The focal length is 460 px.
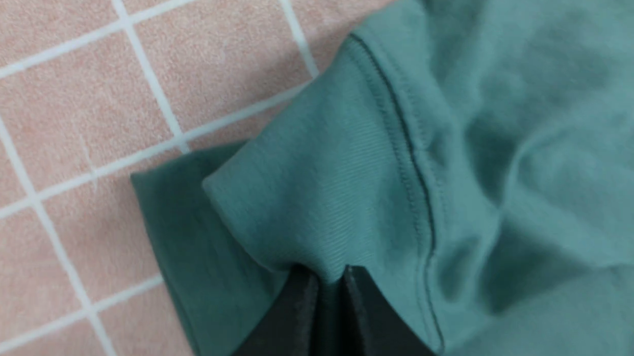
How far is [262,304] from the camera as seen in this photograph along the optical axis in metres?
0.140

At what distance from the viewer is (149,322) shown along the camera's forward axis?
0.144m

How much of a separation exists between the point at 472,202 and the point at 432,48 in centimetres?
5.0

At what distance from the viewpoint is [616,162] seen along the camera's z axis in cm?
15.5

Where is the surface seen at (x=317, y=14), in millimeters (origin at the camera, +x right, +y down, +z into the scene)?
(0, -51, 144)

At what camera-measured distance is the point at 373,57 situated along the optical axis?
134 mm

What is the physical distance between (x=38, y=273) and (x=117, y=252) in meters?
0.024

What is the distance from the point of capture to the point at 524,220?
0.502 ft

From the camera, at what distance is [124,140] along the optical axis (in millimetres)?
140

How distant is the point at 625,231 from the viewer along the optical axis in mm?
156

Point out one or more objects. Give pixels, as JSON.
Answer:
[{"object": "ribbed cuff", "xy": [317, 199]}]

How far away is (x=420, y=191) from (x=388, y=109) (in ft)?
0.086

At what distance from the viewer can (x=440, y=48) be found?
0.472 feet

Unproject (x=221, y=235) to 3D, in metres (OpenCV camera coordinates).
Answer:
(-0.029, 0.018, 0.140)

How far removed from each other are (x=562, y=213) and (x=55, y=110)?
16.4cm
